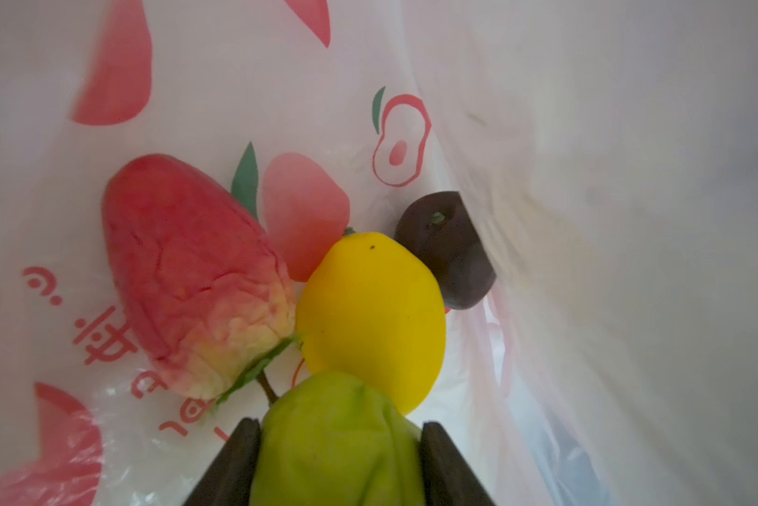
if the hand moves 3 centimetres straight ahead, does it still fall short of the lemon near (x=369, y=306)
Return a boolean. true
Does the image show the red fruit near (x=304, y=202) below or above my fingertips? In the image, the red fruit near (x=304, y=202) is above the fingertips.
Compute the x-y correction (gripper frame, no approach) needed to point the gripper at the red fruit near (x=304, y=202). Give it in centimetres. In the gripper's own frame, pointing the fingers straight at the red fruit near (x=304, y=202) calls for a shift of 1.7 centimetres left and 4.3 centimetres up.
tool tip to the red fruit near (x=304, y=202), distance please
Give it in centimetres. About 10.3 centimetres from the red fruit near (x=304, y=202).
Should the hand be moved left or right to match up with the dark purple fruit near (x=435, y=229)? The dark purple fruit near (x=435, y=229)? right.
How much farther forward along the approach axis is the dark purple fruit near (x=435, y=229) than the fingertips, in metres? Around 0.082 metres to go.
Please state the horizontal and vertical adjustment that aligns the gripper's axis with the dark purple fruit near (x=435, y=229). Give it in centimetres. The gripper should go 4.7 centimetres right and 3.3 centimetres up.
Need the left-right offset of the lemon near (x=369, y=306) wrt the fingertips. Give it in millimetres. Estimate: 13 millimetres right.
